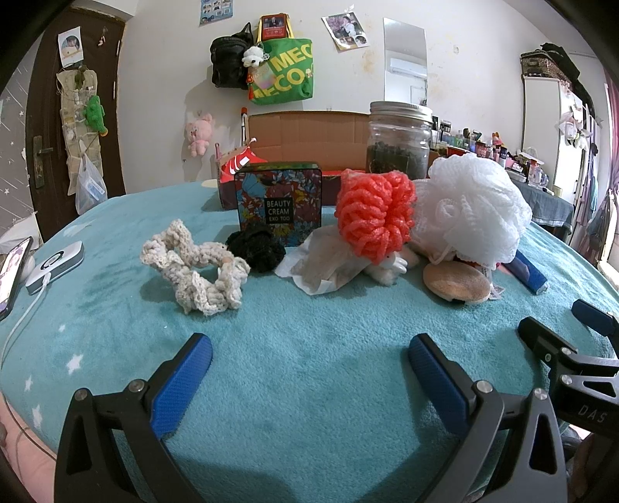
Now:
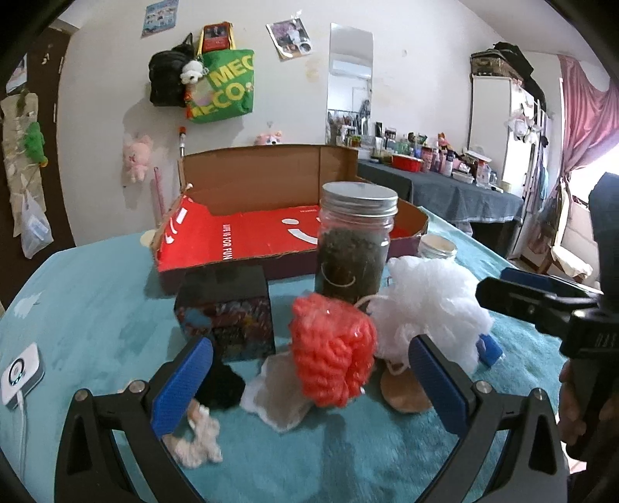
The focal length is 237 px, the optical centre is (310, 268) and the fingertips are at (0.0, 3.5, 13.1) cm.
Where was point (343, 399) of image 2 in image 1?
[383, 242]
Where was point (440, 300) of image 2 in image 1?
[473, 174]
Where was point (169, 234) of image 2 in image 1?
[232, 168]
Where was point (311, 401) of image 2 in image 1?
[350, 262]
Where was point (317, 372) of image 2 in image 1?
[358, 212]
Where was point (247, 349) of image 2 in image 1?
[294, 230]
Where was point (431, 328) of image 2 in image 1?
[467, 198]
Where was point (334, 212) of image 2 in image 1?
[380, 117]
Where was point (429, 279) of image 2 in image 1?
[462, 161]
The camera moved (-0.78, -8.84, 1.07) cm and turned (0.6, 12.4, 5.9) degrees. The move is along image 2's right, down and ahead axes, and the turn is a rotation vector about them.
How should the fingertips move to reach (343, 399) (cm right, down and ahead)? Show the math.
Same point in image 1: (383, 242)
Lens distortion: too large to triangulate
Depth by eye ≈ 11.6 cm
Right of the camera ≈ 1.9 cm
Down from the camera ≈ 7.2 cm
Offset = (right, down, depth) - fingertips = (1.9, 7.2, 11.6) - (0.0, 3.5, 13.1) = (1.9, 3.7, -1.5) cm
Between the fingers? no
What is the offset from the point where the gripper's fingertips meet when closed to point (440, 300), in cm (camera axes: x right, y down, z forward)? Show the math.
Same point in image 1: (473, 174)
Lens distortion: too large to triangulate
Depth by eye ≈ 12.7 cm
Right of the camera ≈ 7.8 cm
Down from the camera ≈ 1.9 cm
Offset = (right, down, depth) - fingertips = (7.8, 1.9, 12.7) - (0.0, 3.5, 13.1) = (7.8, -1.6, -0.4) cm
Between the fingers? no
